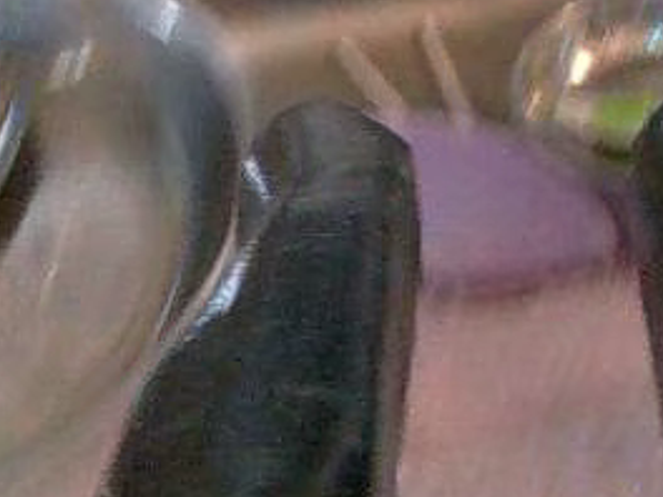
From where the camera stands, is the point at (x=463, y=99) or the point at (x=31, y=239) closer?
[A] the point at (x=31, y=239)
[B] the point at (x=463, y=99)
A
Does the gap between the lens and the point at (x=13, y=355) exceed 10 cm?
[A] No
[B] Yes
B
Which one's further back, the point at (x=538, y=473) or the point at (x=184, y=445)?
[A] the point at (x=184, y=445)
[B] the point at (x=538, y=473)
B
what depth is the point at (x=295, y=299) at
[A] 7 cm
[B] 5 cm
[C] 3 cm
A
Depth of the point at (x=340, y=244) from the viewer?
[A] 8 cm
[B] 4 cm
A
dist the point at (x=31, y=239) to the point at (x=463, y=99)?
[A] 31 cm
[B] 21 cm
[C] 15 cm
A
